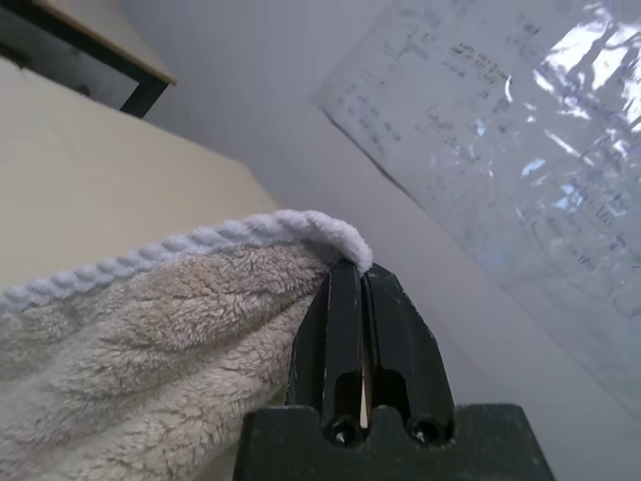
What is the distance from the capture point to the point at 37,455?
121 millimetres

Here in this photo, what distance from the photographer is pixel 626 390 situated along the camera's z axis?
93.2 cm

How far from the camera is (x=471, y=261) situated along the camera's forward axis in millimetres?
1083

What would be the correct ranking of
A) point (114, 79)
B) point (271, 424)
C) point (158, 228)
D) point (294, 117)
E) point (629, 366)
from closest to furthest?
point (271, 424), point (158, 228), point (629, 366), point (294, 117), point (114, 79)

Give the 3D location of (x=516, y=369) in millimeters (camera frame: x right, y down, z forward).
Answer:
(530, 339, 1030)

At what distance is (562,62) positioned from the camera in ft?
3.303

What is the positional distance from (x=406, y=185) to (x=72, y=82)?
1.622 metres

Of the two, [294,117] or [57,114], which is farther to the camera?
[294,117]

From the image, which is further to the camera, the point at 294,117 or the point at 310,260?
the point at 294,117

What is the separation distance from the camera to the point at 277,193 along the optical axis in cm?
134.1

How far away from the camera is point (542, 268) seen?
3.311 ft

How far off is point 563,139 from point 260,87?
947mm

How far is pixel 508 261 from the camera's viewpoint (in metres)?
1.044

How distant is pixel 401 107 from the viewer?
1.171 m

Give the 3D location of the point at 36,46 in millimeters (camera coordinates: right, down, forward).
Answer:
(-1146, -799, 1590)

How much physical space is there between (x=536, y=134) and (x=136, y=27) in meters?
1.564

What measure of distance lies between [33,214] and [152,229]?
0.159 metres

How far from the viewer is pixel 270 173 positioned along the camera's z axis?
53.31 inches

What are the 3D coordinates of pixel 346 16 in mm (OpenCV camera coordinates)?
(97, -716, 1242)

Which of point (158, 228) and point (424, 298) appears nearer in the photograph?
point (158, 228)

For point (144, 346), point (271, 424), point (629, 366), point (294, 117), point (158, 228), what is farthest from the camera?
point (294, 117)

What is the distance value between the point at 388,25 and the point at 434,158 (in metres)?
0.442

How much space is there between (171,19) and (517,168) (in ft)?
4.547
